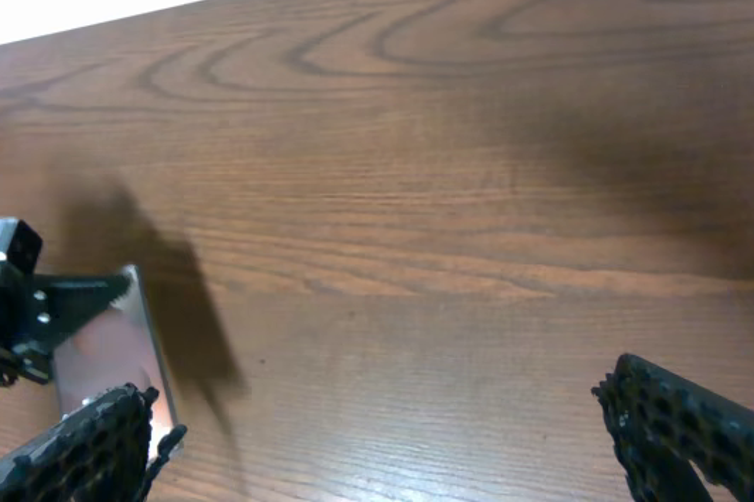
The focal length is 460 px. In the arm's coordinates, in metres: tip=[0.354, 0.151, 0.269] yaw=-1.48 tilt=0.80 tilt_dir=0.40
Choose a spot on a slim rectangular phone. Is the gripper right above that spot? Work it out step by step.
Slim rectangular phone: at (108, 355)
Where the gripper would land: (470, 402)
Gap right in the picture ≈ -0.340 m
Gap up in the picture ≈ 0.039 m
Picture right, in the arm's axes = (cos(yaw), sin(yaw)) = (cos(-1.48), sin(-1.48)) = (0.091, -0.996)
Picture up, in the arm's axes = (-sin(yaw), cos(yaw)) = (0.996, 0.091)
Move = gap right · picture right + gap up · picture up = -0.340 · (0.091, -0.996) + 0.039 · (0.996, 0.091) = (0.008, 0.342) m
New position = tip + move = (0.354, 0.151) + (0.008, 0.342) = (0.362, 0.493) m
Length of the move = √(0.008² + 0.342²) = 0.342 m
Lined up (within 0.02 m)? 0.342 ≥ 0.02, so no
